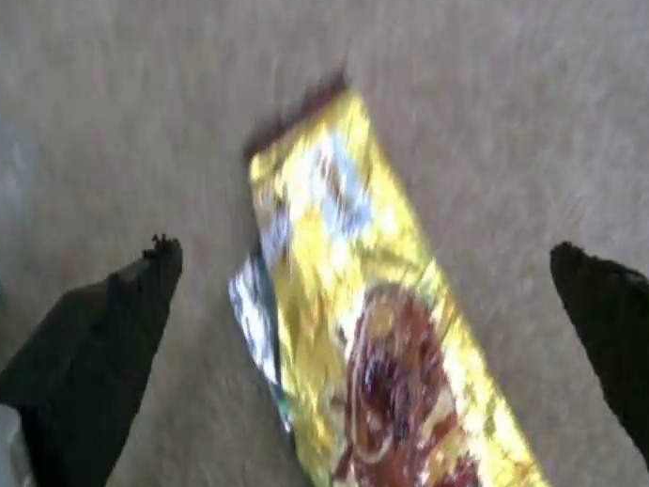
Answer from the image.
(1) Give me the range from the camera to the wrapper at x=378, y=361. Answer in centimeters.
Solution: 15.1
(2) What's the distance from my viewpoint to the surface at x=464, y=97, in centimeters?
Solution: 22.0
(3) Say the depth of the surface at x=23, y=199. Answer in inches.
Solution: 6.3
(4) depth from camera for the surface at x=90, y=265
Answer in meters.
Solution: 0.157
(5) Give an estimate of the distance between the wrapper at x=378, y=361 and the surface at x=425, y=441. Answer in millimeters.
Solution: 25
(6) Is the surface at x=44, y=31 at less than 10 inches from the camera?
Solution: yes
